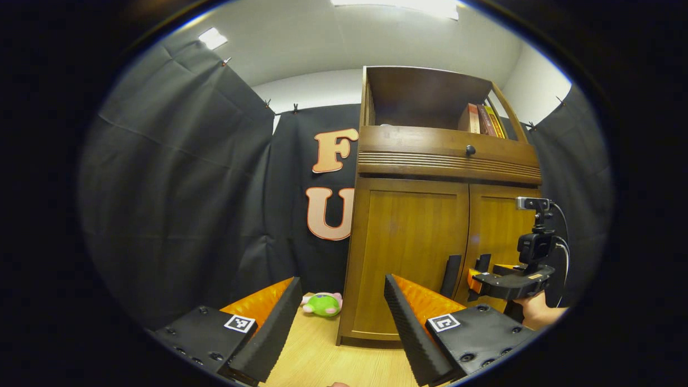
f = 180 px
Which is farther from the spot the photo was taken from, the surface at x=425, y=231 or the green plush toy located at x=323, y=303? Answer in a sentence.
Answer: Checking the surface at x=425, y=231 against the green plush toy located at x=323, y=303, the farther from the camera turns out to be the green plush toy located at x=323, y=303.
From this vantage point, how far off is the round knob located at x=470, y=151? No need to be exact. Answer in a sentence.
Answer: The round knob located at x=470, y=151 appears at a camera distance of 351 millimeters.
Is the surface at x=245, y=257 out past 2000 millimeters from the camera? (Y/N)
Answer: N
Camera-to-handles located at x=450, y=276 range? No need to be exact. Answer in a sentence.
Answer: The camera is separated from the handles located at x=450, y=276 by 310 millimeters.
